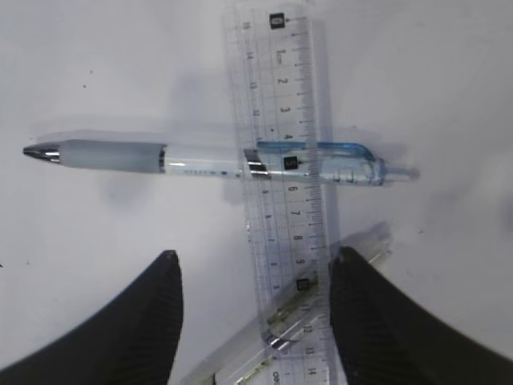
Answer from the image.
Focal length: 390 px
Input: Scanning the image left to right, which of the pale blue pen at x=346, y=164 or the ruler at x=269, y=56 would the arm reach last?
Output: the pale blue pen
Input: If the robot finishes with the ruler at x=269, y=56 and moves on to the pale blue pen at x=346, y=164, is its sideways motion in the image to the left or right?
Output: right
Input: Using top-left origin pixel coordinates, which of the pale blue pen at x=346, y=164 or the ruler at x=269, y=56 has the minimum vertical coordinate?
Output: the ruler
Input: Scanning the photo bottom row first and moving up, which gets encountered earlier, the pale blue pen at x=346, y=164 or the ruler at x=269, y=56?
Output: the pale blue pen
